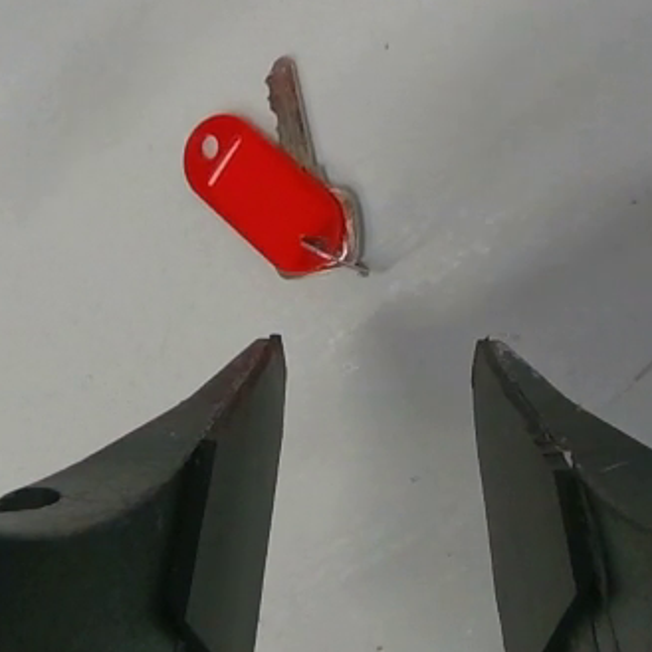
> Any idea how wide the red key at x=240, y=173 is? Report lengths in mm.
around 22 mm
